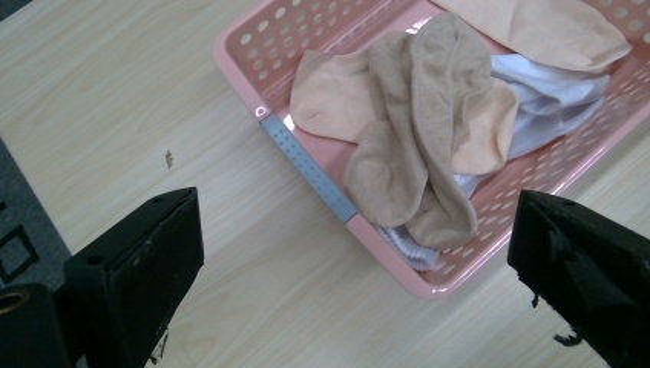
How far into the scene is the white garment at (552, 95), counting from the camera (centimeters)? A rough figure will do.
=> It's roughly 24 cm from the lens.
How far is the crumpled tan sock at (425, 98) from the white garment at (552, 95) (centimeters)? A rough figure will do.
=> It comes to 9 cm.
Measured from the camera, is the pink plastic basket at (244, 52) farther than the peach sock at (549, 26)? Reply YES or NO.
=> NO.
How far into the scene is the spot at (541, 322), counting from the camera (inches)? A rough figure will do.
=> 10 in or so.
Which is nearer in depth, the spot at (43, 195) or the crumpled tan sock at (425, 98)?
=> The crumpled tan sock at (425, 98) is closest.
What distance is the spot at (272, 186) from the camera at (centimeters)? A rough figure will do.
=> Roughly 28 cm from the viewpoint.
